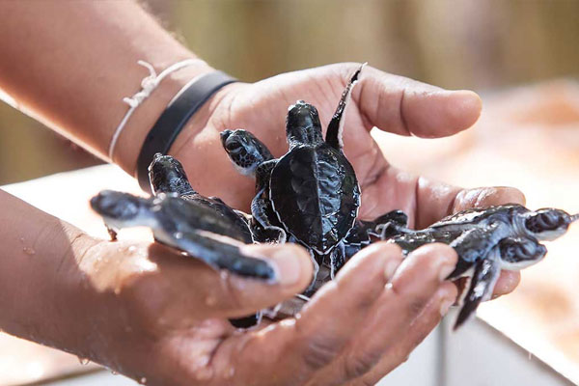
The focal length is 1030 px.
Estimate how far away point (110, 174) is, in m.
0.623
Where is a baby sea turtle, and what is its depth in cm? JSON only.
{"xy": [304, 186], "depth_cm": 42.0}
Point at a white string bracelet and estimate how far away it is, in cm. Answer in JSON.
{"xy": [145, 95], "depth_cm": 50.5}
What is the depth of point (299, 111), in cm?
44.5
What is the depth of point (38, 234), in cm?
39.3
